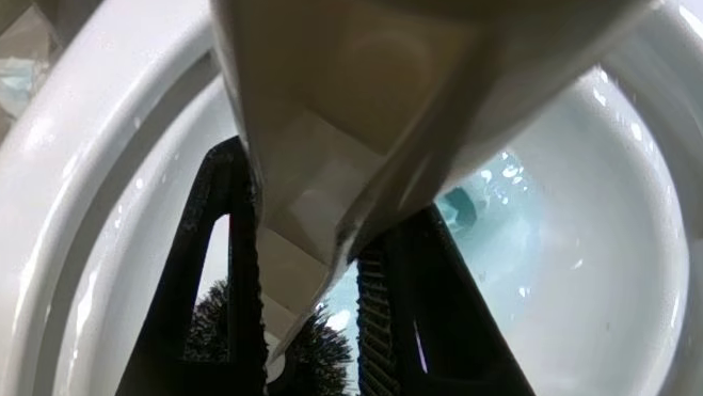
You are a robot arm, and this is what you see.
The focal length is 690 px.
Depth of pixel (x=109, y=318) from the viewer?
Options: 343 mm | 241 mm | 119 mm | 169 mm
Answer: 343 mm
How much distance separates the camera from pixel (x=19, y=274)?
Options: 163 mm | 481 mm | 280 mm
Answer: 280 mm
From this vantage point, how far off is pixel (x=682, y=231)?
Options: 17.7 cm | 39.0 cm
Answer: 39.0 cm
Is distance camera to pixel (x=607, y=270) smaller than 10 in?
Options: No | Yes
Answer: No
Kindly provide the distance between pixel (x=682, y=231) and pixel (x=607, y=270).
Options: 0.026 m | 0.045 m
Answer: 0.045 m
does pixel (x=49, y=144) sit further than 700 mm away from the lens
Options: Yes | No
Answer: No
